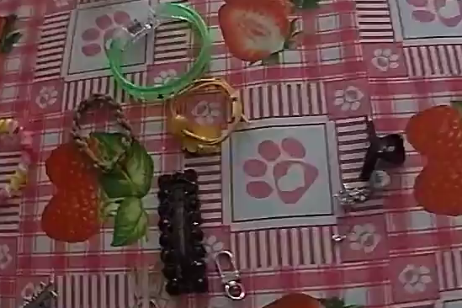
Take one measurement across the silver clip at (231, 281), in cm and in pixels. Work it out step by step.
Physical span ~ 3.4 cm
Edges: (220, 250), (238, 300)
Apparent span = sqrt((238 - 220)**2 + (300 - 250)**2) = 53 px
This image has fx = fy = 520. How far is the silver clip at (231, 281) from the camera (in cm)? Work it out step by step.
Distance = focal length * physical span / apparent span = 520 * 3.4 / 53 = 33.4 cm
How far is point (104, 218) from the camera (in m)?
0.338
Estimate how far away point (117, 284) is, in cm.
32.4
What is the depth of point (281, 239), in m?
0.325
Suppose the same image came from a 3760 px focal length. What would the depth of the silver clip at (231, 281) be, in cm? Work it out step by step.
Distance = focal length * physical span / apparent span = 3760 * 3.4 / 53 = 241.2 cm
